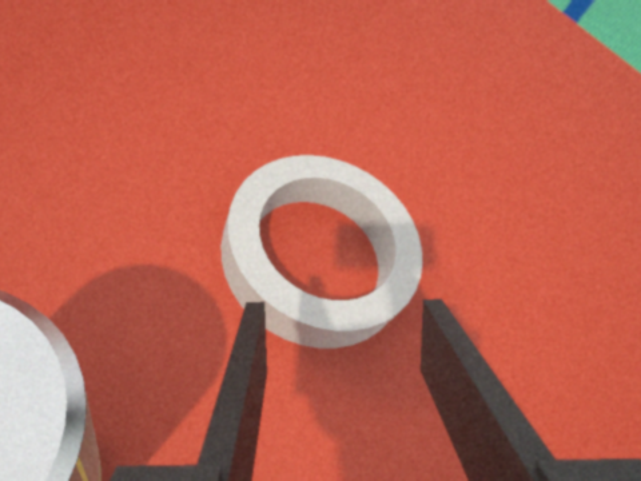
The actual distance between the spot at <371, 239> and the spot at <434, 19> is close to 25.3 centimetres.
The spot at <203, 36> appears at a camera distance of 36.7 centimetres.
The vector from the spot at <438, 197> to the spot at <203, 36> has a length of 19.5 centimetres.
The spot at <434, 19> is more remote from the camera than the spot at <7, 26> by 14.7 centimetres.
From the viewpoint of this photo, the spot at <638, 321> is 35.1 centimetres away.
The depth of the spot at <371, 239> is 31.7 centimetres.
